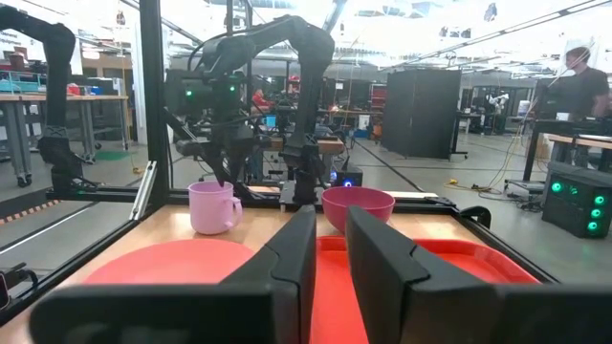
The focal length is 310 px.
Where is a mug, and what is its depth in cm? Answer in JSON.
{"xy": [214, 207], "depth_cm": 61.6}
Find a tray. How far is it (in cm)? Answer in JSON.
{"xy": [478, 263], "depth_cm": 53.9}
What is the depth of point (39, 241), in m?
2.14
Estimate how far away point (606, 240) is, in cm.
319.7
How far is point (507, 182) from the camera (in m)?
4.64
